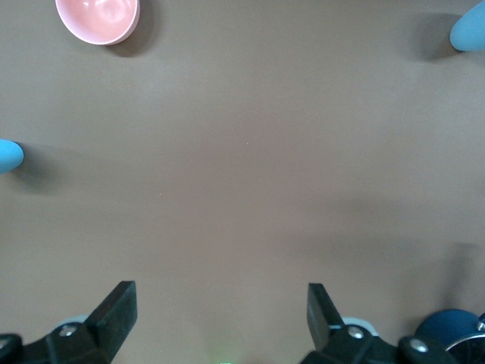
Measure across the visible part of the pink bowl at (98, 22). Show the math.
Real size ≈ 12.2 cm
Opposite edges: (63, 22), (137, 22)
Apparent size = 137 - 63 = 74 px
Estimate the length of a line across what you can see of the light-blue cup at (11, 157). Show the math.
Real size ≈ 5.6 cm
Opposite edges: (11, 141), (11, 169)
Apparent size = 169 - 141 = 28 px
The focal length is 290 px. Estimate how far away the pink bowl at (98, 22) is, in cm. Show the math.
Distance from the camera = focal length × real size / apparent size = 290 × 12.2 / 74 = 47.8 cm
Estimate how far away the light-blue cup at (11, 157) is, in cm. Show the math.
Distance from the camera = focal length × real size / apparent size = 290 × 5.6 / 28 = 58.0 cm
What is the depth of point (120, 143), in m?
0.57
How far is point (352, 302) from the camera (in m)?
0.62
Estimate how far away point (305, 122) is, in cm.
55.1
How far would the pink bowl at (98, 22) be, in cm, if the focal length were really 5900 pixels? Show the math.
Distance from the camera = focal length × real size / apparent size = 5900 × 12.2 / 74 = 972.7 cm
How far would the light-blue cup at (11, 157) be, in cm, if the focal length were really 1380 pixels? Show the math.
Distance from the camera = focal length × real size / apparent size = 1380 × 5.6 / 28 = 276.0 cm
